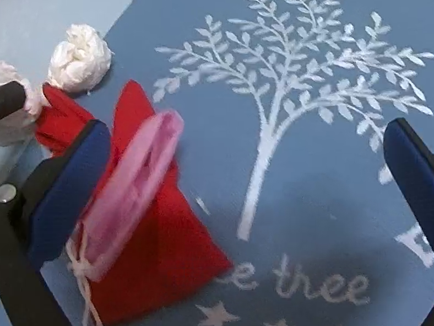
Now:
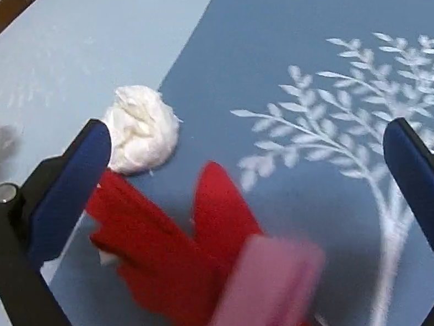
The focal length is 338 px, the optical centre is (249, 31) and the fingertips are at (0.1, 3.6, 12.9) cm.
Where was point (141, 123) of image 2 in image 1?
[80, 50]
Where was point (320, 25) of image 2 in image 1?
out of view
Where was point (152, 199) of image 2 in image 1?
[87, 111]
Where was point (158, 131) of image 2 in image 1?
[91, 54]
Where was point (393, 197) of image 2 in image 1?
[273, 108]
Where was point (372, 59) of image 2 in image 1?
[275, 9]
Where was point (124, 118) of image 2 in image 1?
[68, 45]
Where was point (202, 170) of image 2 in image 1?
[124, 87]
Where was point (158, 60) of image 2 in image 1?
[106, 16]
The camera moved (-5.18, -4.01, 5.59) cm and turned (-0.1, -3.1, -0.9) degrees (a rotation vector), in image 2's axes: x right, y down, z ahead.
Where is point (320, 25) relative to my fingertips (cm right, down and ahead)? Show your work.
Match in image 1: out of view, so can't triangulate
Depth: about 27.6 cm
Right of the camera = (x - centre x) * depth / focal length = (320 - 249) * 27.6 / 338 = 5.8 cm
Down from the camera = (y - centre y) * depth / focal length = (25 - 31) * 27.6 / 338 = -0.5 cm
Offset = (right, down, depth) - fingertips = (5.8, -0.5, 27.6) - (0.1, 3.6, 12.9) = (5.7, -4.1, 14.7) cm
Between the fingers? no
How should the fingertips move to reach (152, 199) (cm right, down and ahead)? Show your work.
Match in image 1: (87, 111)
Lens distortion: too large to triangulate
Depth: about 17.4 cm
Right of the camera: about -5.7 cm
Down from the camera: about 9.8 cm
Offset = (right, down, depth) - fingertips = (-5.7, 9.8, 17.4) - (0.1, 3.6, 12.9) = (-5.8, 6.2, 4.5) cm
Between the fingers? no
